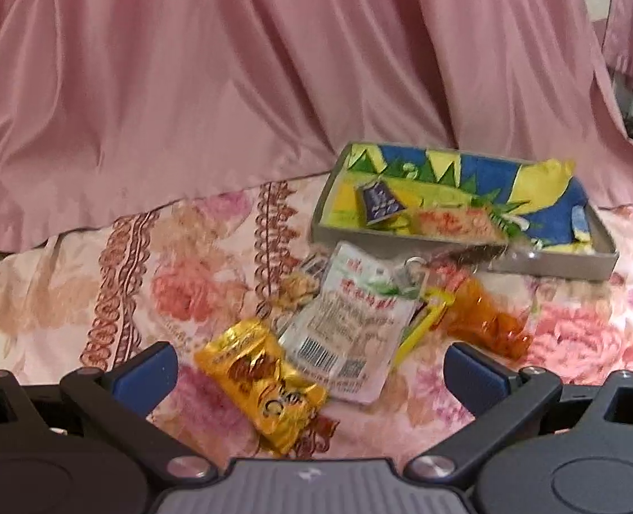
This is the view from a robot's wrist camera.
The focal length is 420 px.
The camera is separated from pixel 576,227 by 466mm.
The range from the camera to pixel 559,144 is 617mm.
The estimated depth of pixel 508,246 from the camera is 397mm.
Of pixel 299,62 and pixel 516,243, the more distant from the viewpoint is pixel 299,62.
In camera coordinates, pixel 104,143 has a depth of 561mm.
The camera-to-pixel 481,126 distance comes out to 634mm.
